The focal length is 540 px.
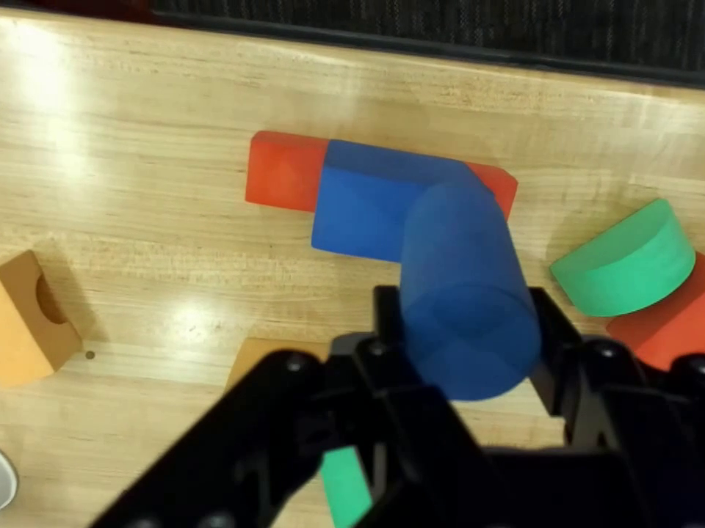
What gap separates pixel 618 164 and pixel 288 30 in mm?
1085

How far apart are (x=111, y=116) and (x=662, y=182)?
13.31 inches

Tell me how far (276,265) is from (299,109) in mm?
102

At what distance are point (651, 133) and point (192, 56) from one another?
0.902 ft

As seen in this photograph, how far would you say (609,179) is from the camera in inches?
13.00

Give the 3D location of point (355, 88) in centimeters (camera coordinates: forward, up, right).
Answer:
(31.6, 10.3, 0.2)

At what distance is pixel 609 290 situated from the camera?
1.046ft

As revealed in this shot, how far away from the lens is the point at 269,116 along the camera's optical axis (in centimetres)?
32.3

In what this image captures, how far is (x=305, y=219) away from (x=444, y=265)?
207mm

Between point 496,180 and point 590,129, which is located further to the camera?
point 590,129

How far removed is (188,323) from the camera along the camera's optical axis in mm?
374

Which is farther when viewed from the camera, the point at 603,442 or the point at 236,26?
the point at 236,26

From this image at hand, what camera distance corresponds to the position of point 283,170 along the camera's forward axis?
0.945ft

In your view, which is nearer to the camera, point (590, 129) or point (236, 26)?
point (590, 129)

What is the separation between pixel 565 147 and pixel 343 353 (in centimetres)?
25.1

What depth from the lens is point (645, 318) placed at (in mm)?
338

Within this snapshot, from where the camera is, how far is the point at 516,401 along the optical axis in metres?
0.390

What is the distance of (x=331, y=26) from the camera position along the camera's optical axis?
124.1 centimetres

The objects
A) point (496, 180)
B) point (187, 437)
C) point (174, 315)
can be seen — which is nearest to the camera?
point (187, 437)

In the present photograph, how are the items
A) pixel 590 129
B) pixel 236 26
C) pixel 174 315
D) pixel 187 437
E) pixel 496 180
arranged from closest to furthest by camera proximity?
pixel 187 437 → pixel 496 180 → pixel 590 129 → pixel 174 315 → pixel 236 26

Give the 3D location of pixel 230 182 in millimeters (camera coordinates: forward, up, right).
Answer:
(338, 51, -76)

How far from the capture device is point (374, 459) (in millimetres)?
108

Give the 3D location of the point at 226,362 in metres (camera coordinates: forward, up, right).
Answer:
(0.385, -0.070, -0.089)
